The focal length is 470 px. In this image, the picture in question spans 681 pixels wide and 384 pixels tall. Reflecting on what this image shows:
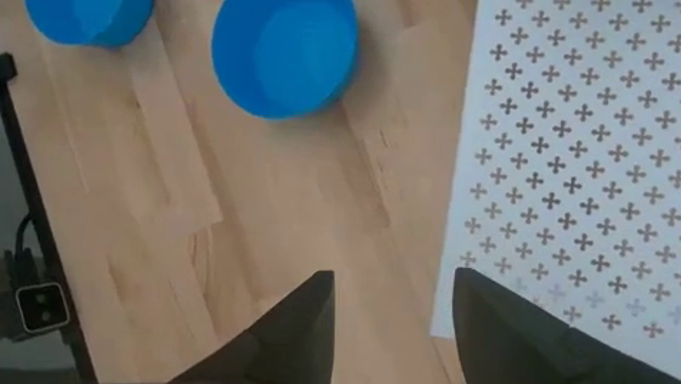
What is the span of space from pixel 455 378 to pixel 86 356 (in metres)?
0.362

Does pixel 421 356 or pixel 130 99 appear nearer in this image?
pixel 421 356

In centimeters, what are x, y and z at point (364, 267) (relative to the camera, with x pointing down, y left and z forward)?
(6.1, -1.9, 37.0)

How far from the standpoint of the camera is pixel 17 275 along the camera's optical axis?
441mm

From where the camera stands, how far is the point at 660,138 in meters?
0.190

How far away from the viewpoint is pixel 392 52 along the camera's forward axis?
0.367 m

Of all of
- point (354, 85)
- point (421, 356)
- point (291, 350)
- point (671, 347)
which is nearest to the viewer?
point (291, 350)

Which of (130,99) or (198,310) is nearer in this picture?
(198,310)

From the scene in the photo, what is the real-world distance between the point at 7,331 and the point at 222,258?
0.211 meters

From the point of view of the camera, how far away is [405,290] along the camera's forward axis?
14.11 inches

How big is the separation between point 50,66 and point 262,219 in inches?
11.41

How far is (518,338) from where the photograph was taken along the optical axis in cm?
7.0

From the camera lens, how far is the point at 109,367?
45.0 centimetres

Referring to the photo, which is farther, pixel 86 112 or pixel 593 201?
pixel 86 112

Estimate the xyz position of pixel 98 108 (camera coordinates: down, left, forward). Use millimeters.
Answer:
(-82, 239, 463)

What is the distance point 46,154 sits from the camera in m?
0.484

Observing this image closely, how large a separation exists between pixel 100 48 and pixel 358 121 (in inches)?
10.97

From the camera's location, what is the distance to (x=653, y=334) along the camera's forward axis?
187 mm

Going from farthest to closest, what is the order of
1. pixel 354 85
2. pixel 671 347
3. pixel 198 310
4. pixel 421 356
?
pixel 198 310
pixel 354 85
pixel 421 356
pixel 671 347

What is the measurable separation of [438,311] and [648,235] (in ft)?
0.315

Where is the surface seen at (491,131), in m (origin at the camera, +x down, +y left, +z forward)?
(-0.028, -0.070, 0.211)

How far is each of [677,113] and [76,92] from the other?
0.500m

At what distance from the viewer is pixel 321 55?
0.382 meters
